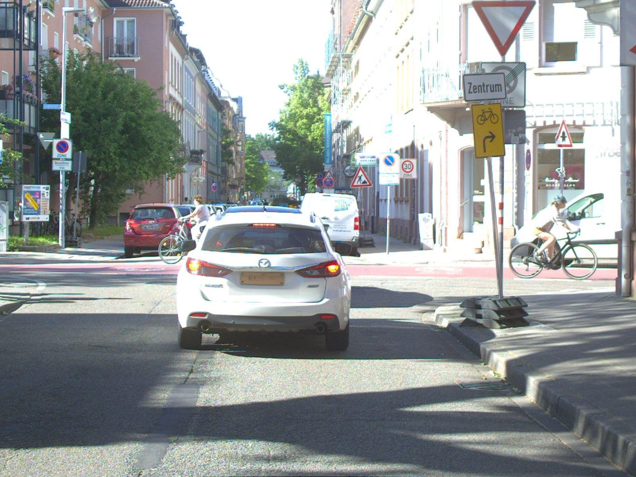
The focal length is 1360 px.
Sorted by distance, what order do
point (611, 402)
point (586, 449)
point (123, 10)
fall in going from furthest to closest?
point (123, 10)
point (611, 402)
point (586, 449)

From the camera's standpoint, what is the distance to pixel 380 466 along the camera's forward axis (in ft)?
27.1

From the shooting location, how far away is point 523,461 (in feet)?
28.2

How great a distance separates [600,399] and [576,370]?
5.37 feet

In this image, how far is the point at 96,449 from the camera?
859cm

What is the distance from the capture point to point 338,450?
884cm

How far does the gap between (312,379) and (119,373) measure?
1.81 m

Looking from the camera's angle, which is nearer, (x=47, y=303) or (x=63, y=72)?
(x=47, y=303)

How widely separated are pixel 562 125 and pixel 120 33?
44.4 m

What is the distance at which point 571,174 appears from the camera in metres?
42.2

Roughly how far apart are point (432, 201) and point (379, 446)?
38738 mm

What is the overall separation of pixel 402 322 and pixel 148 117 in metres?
34.5

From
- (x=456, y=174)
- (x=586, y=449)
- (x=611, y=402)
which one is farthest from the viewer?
(x=456, y=174)

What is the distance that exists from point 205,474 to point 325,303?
583cm

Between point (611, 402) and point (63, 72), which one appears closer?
point (611, 402)

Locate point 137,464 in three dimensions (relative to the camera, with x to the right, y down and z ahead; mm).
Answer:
(-1083, 1348, 8161)

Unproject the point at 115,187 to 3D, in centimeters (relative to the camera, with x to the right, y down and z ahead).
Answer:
(-894, -226, 6014)

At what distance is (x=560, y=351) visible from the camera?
525 inches

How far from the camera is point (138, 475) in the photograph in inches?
311

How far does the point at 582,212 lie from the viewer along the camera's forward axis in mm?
31722

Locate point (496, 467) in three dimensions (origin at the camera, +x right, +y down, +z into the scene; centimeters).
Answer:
(108, 138, 830)

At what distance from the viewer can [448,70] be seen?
125 ft
